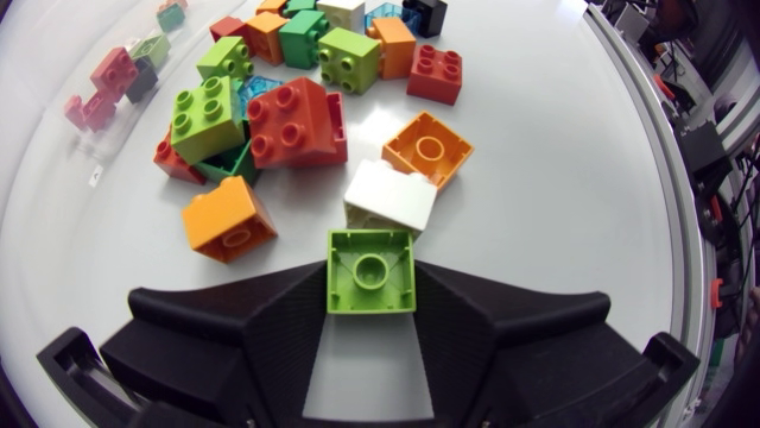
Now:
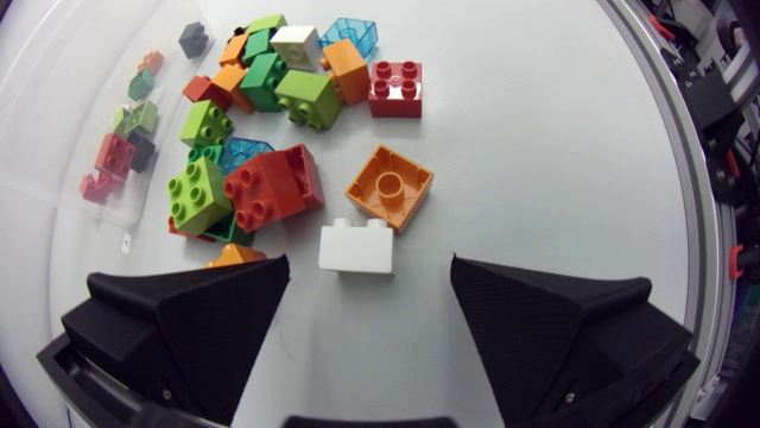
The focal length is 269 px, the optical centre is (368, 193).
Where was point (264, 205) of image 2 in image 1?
[299, 129]
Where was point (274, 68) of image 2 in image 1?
[318, 24]
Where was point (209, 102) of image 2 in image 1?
[240, 39]
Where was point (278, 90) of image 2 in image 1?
[322, 41]
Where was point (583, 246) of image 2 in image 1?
[590, 252]
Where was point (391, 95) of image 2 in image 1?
[433, 75]
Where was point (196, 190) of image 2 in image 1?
[213, 103]
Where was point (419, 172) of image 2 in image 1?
[460, 144]
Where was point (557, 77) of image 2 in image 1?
[571, 105]
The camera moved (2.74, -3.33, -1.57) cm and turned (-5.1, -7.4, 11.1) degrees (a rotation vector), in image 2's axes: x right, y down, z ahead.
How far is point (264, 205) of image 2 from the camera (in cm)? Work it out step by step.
Match in image 1: (299, 129)
Lens distortion: small
Corrected for the turn = (299, 129) rotated by (5.1, 7.4, -11.1) degrees = (321, 117)
Shift in y = 117 - 205 = -88 px
Pixels from centre = 117 - 193 = -76 px
Depth = (focal length · move down - pixels from centre · move ahead) / shift = (269 · (-3.33) - (-76) · (-1.57)) / (-88) = (-895.77 - 119.32) / (-88) = -1015.09 / (-88) = 11.5 cm
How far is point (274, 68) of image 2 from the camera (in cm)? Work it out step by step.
Match in image 1: (318, 24)
Lens distortion: too large to triangulate
Depth by eye ≈ 16.1 cm
